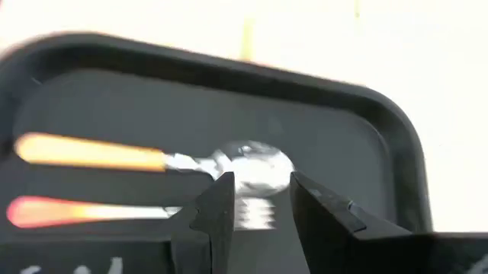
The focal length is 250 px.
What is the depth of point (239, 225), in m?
0.195
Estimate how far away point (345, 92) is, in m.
0.229
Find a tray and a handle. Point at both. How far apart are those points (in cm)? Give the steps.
Tray: at (94, 87), depth ≈ 19.3 cm
Handle: at (43, 148), depth ≈ 17.2 cm
Gap in the image plane ≈ 5.3 cm
Depth gap = 19.3 - 17.2 = 2.1 cm
Distance = sqrt(gap in the image plane^2 + depth gap^2) = sqrt(5.3^2 + 2.1^2) = 5.7 cm
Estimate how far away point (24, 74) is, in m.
0.172
